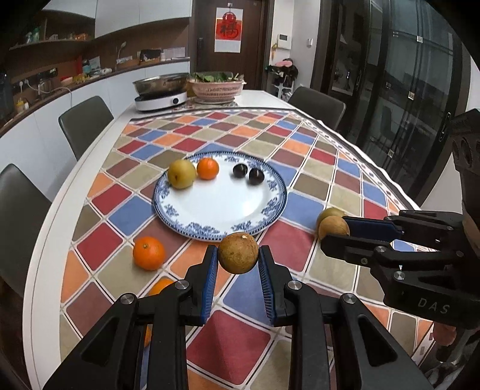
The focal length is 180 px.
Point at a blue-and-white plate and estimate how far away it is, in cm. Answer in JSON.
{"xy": [168, 207], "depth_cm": 26.2}
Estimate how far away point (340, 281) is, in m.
0.198
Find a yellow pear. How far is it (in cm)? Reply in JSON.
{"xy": [181, 174], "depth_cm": 27.9}
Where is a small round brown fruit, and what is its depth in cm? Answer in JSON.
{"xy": [238, 253], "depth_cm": 10.6}
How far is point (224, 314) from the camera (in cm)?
17.0
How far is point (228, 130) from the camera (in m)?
0.499
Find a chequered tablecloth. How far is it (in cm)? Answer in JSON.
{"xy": [231, 354], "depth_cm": 13.8}
